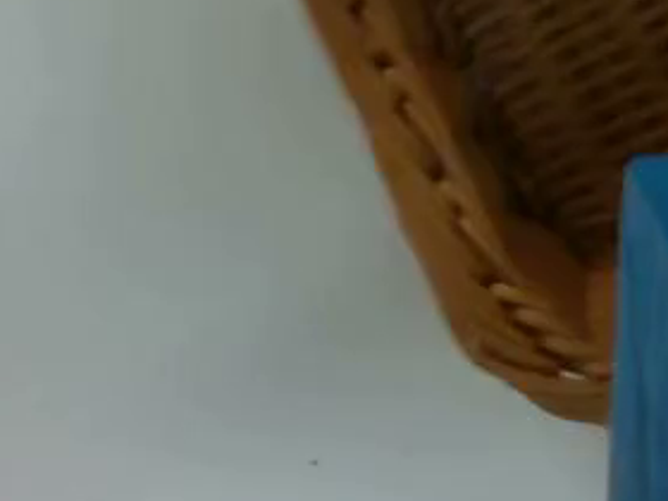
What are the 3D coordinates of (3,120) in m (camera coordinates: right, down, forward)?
(-0.074, -0.029, 0.330)

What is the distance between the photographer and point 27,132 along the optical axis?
330 millimetres

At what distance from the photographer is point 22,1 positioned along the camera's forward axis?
0.334 metres

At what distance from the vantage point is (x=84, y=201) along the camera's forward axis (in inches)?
12.92

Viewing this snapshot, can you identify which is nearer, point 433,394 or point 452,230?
point 452,230

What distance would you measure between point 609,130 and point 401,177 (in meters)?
0.077

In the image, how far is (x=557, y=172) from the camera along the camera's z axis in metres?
0.321

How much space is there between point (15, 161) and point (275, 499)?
0.313ft

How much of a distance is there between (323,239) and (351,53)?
70 millimetres

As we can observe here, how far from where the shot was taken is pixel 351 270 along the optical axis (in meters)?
0.328

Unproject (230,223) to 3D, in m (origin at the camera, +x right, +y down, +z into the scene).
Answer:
(-0.023, -0.006, 0.329)

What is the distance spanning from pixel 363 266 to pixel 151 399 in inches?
2.20

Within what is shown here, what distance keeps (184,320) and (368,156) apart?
56 millimetres

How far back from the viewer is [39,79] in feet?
1.088

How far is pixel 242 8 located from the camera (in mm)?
336

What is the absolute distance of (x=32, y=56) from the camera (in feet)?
1.090

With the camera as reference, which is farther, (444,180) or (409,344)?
(409,344)

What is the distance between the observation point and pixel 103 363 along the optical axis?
323 mm

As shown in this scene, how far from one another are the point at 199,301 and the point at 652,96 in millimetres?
112

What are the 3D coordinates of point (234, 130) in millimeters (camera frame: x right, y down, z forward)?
(-23, -28, 332)
